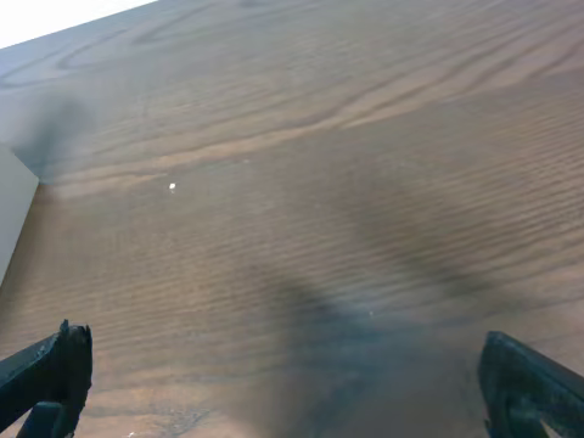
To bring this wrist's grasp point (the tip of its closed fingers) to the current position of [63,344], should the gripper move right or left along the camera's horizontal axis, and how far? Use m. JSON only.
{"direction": "left", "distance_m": 0.047}

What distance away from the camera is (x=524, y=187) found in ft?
0.79

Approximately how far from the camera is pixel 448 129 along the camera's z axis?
28.0cm

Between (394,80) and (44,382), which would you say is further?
(394,80)

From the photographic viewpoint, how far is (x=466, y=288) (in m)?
0.21

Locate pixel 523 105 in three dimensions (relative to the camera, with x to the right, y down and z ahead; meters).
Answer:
(0.163, -0.080, 0.279)

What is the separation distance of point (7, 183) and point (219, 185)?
0.571ft

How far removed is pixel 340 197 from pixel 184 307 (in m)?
0.12

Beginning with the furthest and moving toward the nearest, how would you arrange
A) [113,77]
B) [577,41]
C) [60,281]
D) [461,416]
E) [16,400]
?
1. [113,77]
2. [577,41]
3. [60,281]
4. [461,416]
5. [16,400]

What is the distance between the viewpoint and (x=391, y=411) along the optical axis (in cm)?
18.3

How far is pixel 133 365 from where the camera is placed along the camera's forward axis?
8.76 inches

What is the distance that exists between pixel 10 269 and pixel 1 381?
0.27 meters

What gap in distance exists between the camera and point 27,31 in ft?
1.77

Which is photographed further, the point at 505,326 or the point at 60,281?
the point at 60,281

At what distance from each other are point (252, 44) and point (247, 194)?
0.20 meters

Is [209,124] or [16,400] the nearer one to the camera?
[16,400]

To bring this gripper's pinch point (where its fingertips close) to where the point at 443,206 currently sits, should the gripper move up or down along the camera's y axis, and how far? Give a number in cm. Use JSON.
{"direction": "up", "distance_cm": 4.2}

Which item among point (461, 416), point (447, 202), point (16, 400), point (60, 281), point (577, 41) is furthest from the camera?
point (577, 41)

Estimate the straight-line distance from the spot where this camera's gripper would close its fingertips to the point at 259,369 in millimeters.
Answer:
122

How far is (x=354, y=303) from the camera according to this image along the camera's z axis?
0.22m

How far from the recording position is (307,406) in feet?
0.63

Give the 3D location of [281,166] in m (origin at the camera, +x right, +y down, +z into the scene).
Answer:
(-0.008, -0.039, 0.292)

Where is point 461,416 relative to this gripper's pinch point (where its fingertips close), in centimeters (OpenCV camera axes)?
(7.8, 5.4, 8.2)

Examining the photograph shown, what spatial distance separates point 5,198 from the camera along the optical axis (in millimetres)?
302

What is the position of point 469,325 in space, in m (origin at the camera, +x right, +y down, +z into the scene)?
(0.089, 0.053, 0.199)

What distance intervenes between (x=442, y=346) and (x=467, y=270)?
0.05m

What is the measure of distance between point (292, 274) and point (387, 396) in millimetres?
84
